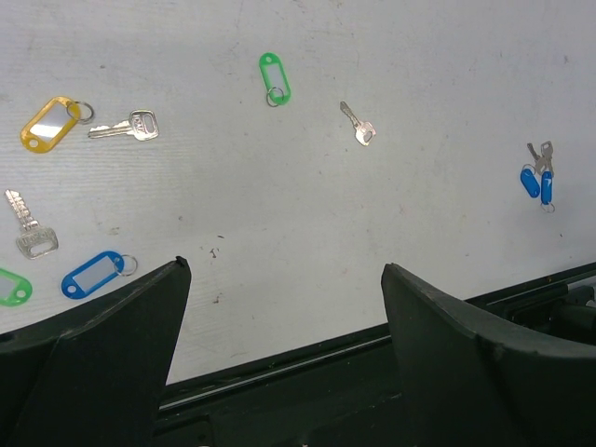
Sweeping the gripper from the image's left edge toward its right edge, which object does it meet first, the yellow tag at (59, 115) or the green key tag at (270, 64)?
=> The yellow tag
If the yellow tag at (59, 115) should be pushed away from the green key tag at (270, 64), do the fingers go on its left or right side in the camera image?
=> Right
